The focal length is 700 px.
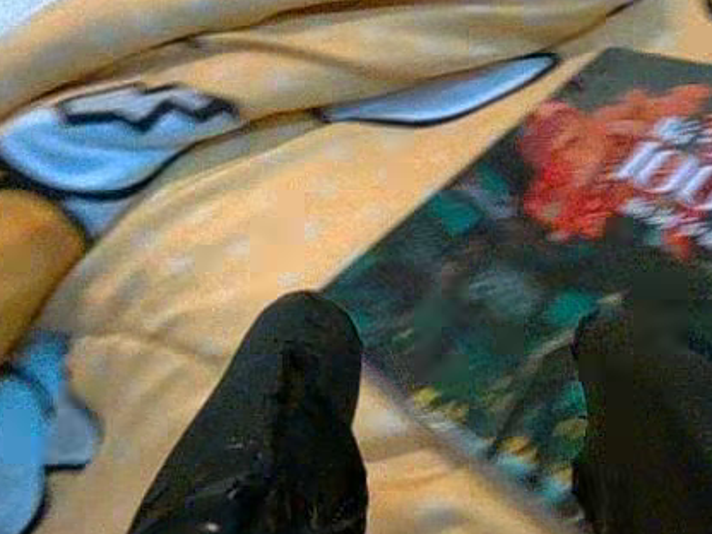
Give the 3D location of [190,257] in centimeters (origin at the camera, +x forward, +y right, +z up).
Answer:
(30.8, -7.1, 0.4)

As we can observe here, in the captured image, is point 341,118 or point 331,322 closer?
point 331,322

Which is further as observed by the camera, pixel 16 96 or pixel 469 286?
pixel 16 96

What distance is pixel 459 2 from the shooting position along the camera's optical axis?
0.331 m

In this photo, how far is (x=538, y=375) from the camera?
0.218m

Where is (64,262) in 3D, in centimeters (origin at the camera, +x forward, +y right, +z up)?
(32.8, -13.3, 0.2)

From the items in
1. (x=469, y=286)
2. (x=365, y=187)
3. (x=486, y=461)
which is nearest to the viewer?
(x=486, y=461)

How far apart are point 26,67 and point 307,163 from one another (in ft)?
0.487

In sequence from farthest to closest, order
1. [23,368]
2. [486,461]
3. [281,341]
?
[23,368] > [486,461] > [281,341]

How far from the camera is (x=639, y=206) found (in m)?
0.252

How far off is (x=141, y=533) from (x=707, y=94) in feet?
0.950

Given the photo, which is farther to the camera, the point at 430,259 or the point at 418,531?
the point at 430,259

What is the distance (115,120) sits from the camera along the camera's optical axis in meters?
0.323

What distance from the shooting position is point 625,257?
0.783 ft

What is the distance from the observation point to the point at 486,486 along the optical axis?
21.2cm

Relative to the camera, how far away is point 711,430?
0.210 ft

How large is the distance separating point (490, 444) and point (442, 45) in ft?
0.666

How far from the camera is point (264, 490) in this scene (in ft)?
0.210

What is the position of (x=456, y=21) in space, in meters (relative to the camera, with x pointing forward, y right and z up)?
(0.330, 0.048, 0.118)

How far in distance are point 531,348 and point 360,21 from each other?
7.43 inches

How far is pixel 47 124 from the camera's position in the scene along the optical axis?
1.061ft

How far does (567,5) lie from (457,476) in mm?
233

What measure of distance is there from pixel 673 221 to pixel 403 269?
10.1 cm
